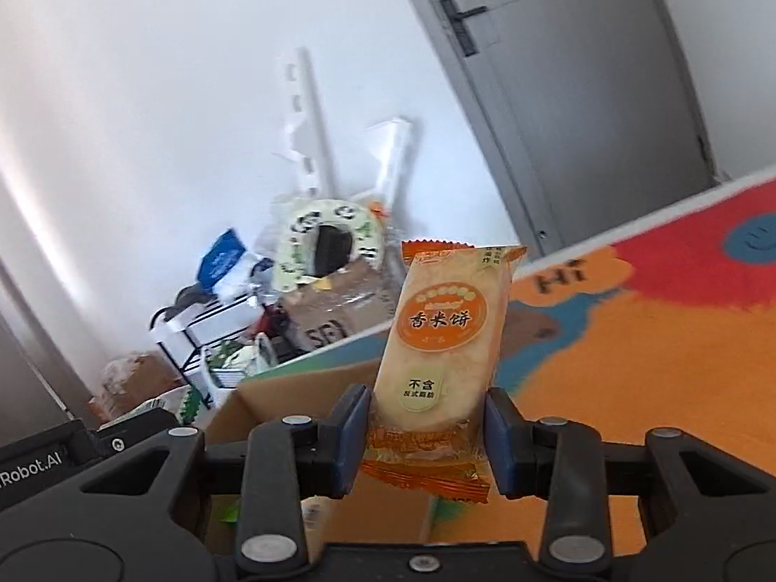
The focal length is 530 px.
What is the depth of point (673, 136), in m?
1.788
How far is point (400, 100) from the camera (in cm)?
180.1
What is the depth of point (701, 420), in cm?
29.0
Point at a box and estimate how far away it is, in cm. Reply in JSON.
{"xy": [380, 511], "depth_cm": 26.2}
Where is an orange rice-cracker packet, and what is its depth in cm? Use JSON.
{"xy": [442, 347], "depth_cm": 14.6}
